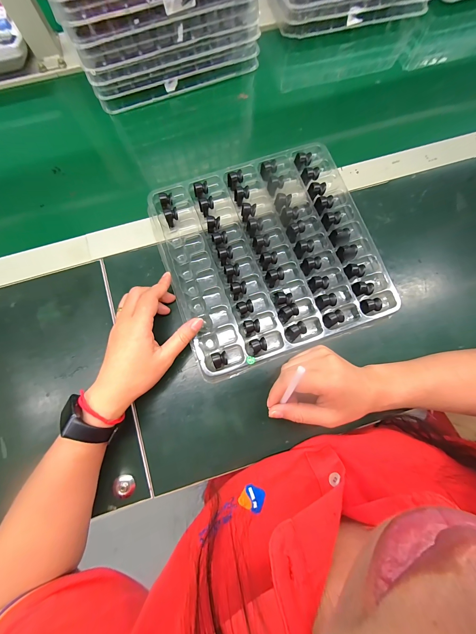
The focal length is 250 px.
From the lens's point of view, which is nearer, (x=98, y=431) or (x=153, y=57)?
(x=98, y=431)

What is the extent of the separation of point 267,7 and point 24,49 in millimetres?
396

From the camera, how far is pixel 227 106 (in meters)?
0.461

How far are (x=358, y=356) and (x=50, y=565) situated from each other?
37.9cm

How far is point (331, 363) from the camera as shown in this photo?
24.1 centimetres

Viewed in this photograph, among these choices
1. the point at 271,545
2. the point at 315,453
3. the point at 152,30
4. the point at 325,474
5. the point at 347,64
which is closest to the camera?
the point at 271,545

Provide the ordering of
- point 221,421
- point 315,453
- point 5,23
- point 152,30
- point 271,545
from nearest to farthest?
point 271,545 → point 315,453 → point 221,421 → point 152,30 → point 5,23

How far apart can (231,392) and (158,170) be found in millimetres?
497

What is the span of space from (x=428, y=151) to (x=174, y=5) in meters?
0.397

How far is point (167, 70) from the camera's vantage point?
0.367 metres

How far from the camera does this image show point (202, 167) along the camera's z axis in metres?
0.537

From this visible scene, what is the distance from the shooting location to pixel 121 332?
0.252 meters

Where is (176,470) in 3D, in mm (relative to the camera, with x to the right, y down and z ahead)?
(-71, 177, 283)

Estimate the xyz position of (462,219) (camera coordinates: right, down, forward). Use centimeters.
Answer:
(32.6, -14.1, 35.6)

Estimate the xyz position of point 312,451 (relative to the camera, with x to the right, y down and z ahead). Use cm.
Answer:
(8.1, 14.7, 26.7)

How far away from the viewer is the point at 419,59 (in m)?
0.531

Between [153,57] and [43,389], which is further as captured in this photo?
[153,57]

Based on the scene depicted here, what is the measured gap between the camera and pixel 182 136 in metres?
0.489

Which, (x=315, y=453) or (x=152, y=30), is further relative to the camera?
(x=152, y=30)

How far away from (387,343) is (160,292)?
0.286 metres

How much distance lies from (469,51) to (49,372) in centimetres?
107.7

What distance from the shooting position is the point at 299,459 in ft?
0.859

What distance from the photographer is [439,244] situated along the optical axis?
342mm
